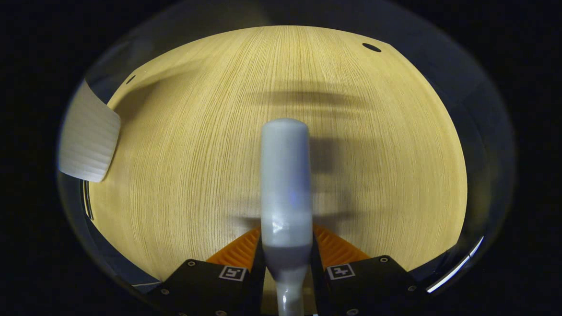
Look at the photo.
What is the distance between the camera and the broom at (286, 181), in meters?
about 0.107 m
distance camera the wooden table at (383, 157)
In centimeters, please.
about 16.2 cm
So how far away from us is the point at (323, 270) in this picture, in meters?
about 0.063 m
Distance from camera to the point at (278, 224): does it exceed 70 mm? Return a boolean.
true
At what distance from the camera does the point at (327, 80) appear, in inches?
about 7.9 in
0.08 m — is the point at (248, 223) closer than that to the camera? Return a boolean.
false
